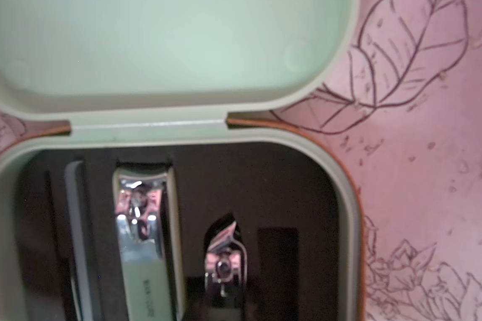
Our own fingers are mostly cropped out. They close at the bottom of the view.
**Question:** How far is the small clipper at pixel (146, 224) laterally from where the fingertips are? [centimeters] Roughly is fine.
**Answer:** 2 cm left, more or less.

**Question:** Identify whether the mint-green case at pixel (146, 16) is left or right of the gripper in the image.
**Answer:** I'm going with left.

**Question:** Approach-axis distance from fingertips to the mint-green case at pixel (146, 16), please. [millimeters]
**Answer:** About 25 mm, forward only.

